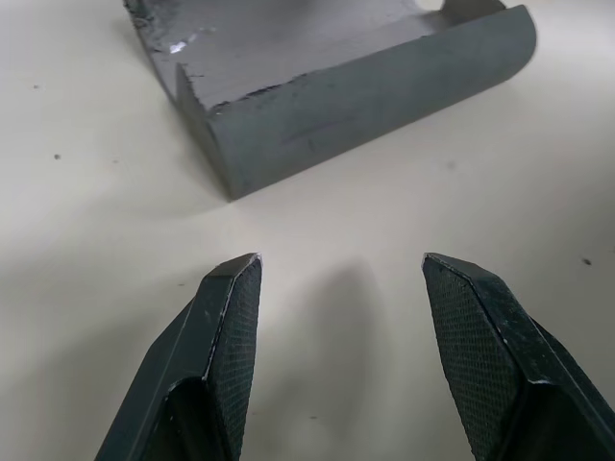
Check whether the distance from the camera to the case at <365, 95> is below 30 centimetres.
yes
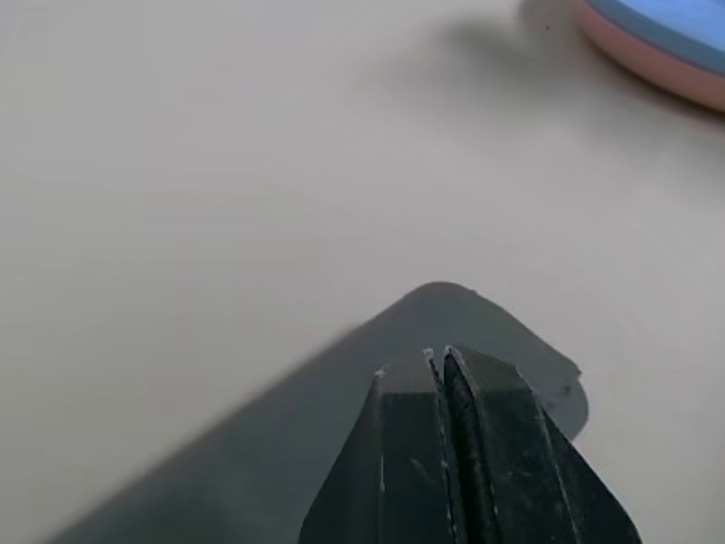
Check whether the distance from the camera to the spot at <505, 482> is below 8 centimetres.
yes
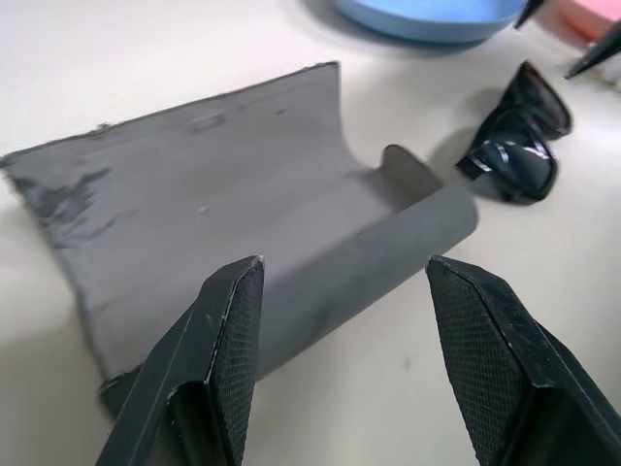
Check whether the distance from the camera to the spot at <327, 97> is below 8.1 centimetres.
no
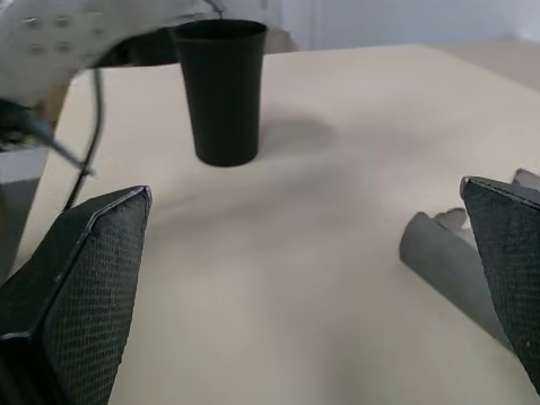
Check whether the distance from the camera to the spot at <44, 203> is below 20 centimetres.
no
